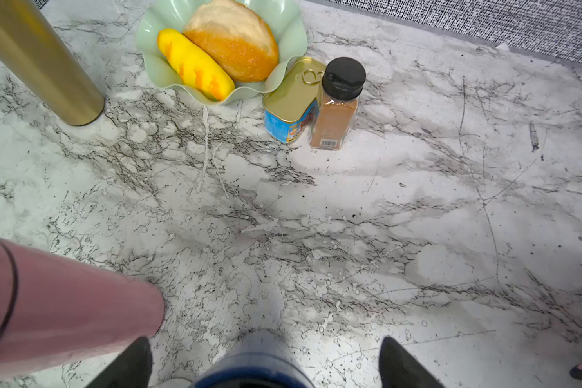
> Is the pink thermos near (x=38, y=310) to the gripper's left or to its right?
Left
> Give the pixel coordinates of the spice jar.
(x=336, y=110)
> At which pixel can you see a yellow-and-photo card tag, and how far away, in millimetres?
No yellow-and-photo card tag in view
> From the end effector's own viewpoint, up or down to point at the pale green scalloped plate near (x=159, y=14)?
Up
